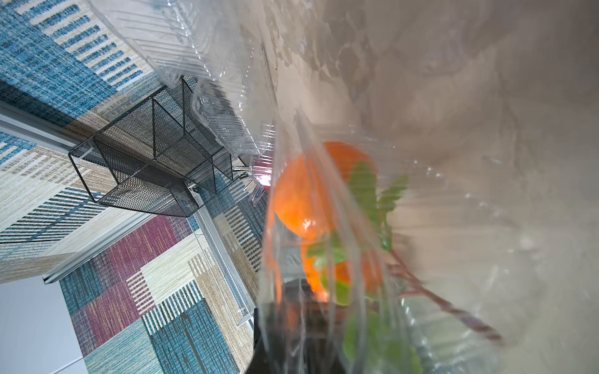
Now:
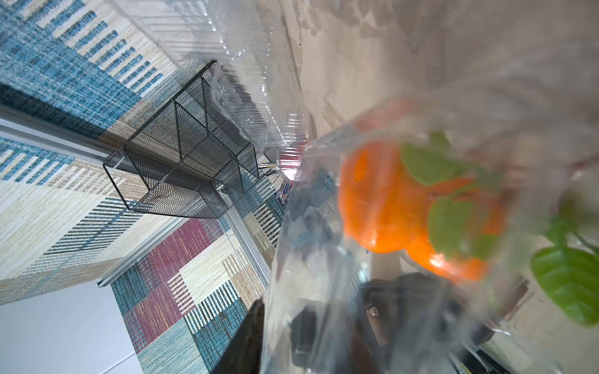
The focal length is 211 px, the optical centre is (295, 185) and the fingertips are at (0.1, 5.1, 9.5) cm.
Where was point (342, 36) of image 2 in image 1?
[307, 74]
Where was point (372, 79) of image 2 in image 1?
[328, 112]
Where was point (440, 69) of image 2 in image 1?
[369, 117]
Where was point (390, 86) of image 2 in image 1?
[341, 120]
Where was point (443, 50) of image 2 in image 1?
[370, 105]
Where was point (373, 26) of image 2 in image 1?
[328, 75]
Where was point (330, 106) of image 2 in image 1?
[299, 123]
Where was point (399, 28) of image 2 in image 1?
[343, 82]
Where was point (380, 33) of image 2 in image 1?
[332, 81]
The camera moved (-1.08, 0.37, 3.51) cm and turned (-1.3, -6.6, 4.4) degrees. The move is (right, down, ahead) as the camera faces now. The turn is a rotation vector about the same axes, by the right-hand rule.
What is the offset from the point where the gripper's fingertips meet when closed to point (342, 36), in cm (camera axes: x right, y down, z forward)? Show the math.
Match in image 1: (307, 74)
Lens distortion: small
Corrected for the turn = (307, 74) rotated by (1.3, 6.6, -4.4) degrees = (323, 65)
Disparity in y = 65 - 36 = 29 px
Pixels from centre = 65 - 185 = -120 px
Depth = (focal length * move down - pixels from centre * move ahead) / disparity = (211 * 0.37 - (-120) * 3.51) / 29 = (78.07 - (-421.2)) / 29 = 499.27 / 29 = 17.2 cm
Right of the camera ~ 3.8 cm
Down from the camera ~ -11.4 cm
From the fingertips = (right, down, depth) - fingertips = (3.8, -11.4, 17.2) - (0.1, 5.1, 9.5) = (3.7, -16.5, 7.7) cm
Between the fingers? no
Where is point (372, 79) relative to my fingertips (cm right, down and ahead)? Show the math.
Match in image 1: (328, 112)
Lens distortion: small
Corrected for the turn = (328, 112) rotated by (1.3, 6.6, -4.4) degrees = (348, 101)
Disparity in x = 348 - 372 = -24 px
Pixels from centre = 348 - 295 = 53 px
Depth = (focal length * move right - pixels from centre * move ahead) / disparity = (211 * (-1.08) - 53 * 3.51) / (-24) = (-227.88 - 186.03) / (-24) = -413.91 / (-24) = 17.2 cm
Right of the camera ~ 6.3 cm
Down from the camera ~ -8.1 cm
From the fingertips = (right, down, depth) - fingertips = (6.3, -8.1, 17.2) - (0.1, 5.1, 9.5) = (6.2, -13.2, 7.7) cm
Between the fingers? no
